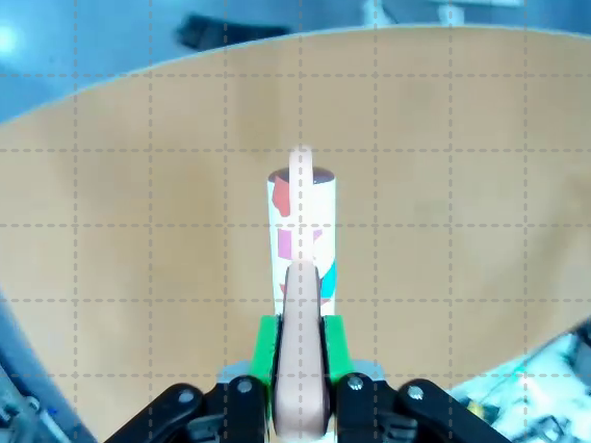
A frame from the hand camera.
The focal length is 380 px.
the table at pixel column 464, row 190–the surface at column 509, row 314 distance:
0.272m
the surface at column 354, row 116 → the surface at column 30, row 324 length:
0.489m
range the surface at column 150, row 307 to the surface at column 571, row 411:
0.928m
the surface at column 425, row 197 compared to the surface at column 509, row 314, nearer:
the surface at column 425, row 197
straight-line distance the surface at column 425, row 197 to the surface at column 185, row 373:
0.398m
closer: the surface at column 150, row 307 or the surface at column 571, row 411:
the surface at column 150, row 307
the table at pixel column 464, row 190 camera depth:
0.468m
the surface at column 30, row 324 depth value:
0.403m
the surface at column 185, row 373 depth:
0.477m
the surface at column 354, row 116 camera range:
0.408m
